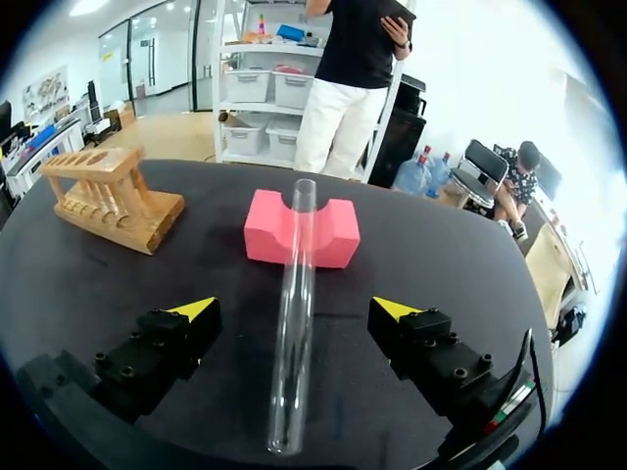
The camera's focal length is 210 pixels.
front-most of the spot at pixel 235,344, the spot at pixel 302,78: the spot at pixel 235,344
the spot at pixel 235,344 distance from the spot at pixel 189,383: 4.3 centimeters
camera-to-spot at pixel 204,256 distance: 15.6 centimeters
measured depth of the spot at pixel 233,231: 17.8 centimeters
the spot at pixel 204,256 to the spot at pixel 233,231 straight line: 3.6 centimeters
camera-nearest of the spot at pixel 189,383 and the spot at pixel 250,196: the spot at pixel 189,383
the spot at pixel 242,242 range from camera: 17.2 centimeters
